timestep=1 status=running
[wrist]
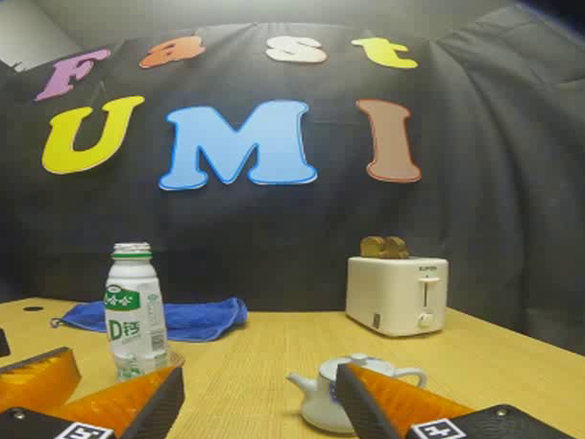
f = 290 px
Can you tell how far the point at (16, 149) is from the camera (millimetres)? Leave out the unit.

524

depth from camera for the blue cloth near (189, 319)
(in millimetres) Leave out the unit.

460

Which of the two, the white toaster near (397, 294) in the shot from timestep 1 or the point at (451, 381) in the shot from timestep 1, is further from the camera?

white toaster near (397, 294) in the shot from timestep 1

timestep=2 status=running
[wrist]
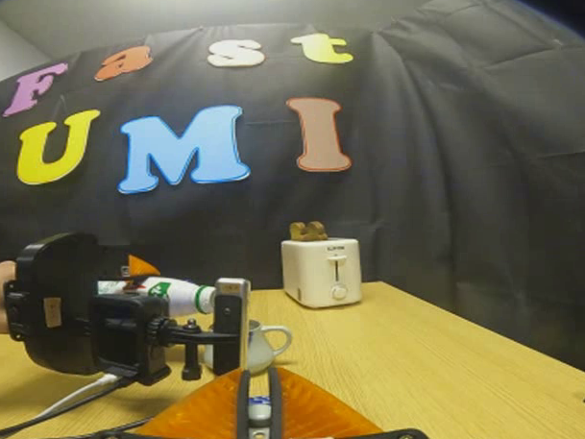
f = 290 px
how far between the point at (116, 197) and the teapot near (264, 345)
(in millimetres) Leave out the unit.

629

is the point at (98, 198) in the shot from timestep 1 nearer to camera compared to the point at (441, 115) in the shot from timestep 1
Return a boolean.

True

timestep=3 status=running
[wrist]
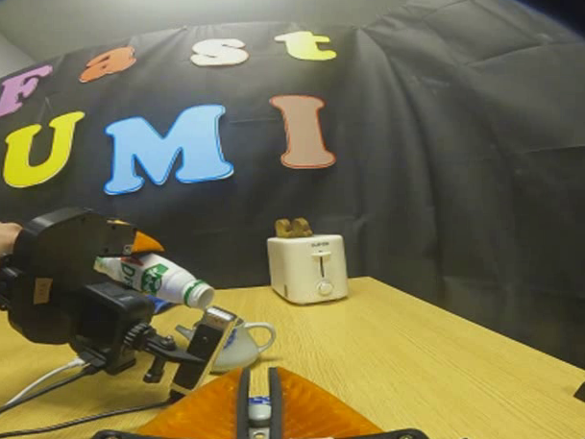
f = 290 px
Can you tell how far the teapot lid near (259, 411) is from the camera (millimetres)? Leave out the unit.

86

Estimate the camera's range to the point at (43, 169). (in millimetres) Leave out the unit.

628

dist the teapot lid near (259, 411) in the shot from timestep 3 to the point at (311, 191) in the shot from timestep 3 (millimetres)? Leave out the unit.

703

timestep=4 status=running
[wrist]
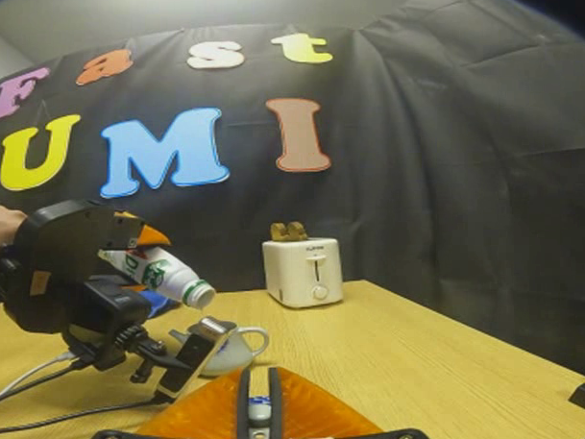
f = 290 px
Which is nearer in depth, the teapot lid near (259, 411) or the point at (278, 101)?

teapot lid near (259, 411)

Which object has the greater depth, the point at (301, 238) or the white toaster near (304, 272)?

point at (301, 238)

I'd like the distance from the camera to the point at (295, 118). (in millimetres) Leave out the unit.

775

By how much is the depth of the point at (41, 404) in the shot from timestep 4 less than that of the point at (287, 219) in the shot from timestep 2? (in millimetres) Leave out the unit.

598

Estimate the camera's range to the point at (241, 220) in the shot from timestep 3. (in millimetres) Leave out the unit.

730

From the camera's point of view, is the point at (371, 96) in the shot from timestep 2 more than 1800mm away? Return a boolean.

False

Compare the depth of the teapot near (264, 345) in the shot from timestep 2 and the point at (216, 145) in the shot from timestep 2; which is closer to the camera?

teapot near (264, 345) in the shot from timestep 2

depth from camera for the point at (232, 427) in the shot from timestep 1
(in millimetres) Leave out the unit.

175

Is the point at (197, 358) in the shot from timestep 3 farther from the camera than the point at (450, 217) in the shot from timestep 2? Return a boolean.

False

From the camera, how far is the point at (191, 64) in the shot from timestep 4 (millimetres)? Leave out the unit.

742

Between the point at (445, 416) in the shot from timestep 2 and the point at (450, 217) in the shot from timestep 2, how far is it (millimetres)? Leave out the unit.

657

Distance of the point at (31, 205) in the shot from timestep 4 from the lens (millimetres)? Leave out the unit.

606

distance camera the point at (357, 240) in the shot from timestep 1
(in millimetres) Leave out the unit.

653

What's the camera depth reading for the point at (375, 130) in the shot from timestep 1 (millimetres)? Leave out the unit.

696

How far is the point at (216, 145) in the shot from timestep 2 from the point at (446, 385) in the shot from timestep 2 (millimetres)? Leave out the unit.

746

